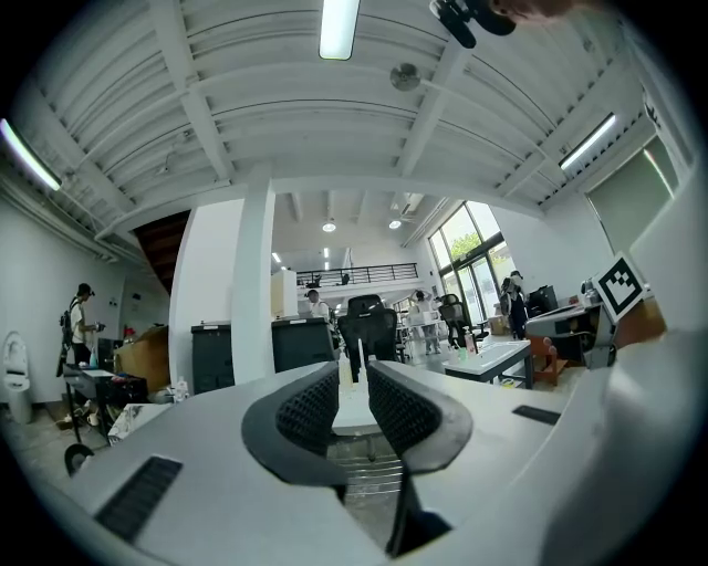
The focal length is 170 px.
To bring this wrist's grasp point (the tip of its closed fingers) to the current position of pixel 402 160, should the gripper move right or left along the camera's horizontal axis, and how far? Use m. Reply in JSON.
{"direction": "right", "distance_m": 0.540}

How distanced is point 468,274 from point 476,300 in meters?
0.966

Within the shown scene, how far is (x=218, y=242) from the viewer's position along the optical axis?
1.676 m

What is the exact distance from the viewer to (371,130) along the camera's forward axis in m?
1.317

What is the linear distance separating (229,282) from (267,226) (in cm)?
99.4

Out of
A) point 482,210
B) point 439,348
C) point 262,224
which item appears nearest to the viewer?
point 262,224

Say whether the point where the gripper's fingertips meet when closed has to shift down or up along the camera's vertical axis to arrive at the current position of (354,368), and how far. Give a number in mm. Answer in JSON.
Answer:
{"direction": "down", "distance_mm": 770}

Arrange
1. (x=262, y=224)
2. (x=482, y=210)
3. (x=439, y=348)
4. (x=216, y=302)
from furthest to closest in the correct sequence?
(x=482, y=210) > (x=439, y=348) > (x=216, y=302) > (x=262, y=224)

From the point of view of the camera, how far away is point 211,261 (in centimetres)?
158.8

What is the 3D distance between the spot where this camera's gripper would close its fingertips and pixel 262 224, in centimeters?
144.3

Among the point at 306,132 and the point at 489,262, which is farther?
the point at 489,262

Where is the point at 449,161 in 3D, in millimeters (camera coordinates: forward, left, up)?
(1730, -1246, 1563)

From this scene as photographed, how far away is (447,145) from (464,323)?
2419 millimetres

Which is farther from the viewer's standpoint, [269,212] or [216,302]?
[216,302]

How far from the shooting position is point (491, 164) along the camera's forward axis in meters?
1.711

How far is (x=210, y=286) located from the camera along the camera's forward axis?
1.545m

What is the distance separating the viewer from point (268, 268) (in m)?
1.297

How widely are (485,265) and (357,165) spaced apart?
18.226 ft

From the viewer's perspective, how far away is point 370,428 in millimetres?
642

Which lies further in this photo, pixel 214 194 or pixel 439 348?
pixel 439 348

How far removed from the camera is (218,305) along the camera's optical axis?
5.234 feet

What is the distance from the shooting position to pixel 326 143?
1.400 meters

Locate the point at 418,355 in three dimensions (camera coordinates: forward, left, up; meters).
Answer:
(3.684, -1.553, -1.792)

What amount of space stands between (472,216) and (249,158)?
21.131ft

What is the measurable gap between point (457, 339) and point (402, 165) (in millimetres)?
2555

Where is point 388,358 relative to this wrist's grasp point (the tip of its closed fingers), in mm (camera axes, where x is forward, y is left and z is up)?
(1321, -309, -658)

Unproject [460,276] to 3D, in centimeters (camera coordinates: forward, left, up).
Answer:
(565.1, -399.7, 16.4)
